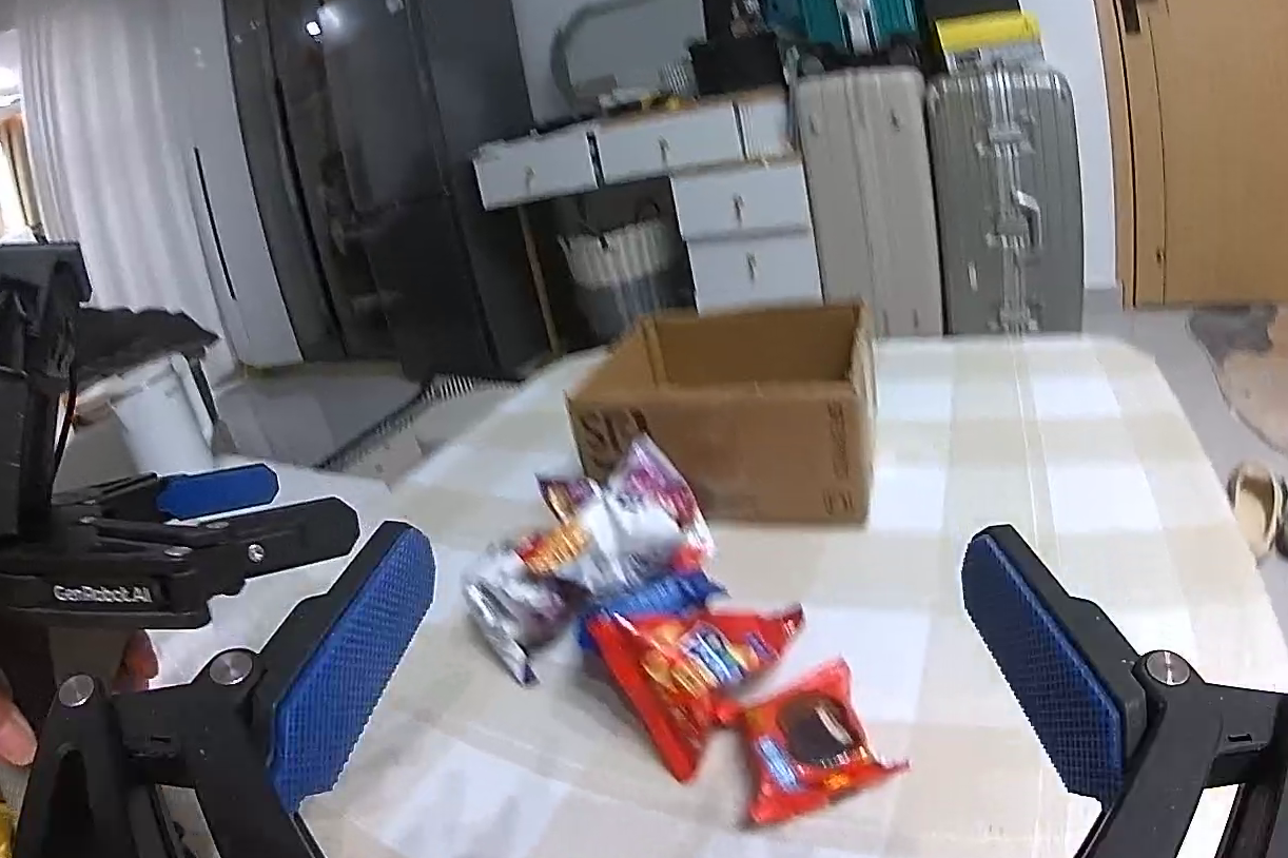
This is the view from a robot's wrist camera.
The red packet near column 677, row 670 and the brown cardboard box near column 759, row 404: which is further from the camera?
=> The brown cardboard box
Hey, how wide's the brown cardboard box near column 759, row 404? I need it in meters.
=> 0.203 meters
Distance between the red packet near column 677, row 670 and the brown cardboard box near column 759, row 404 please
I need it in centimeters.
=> 17.4 centimeters
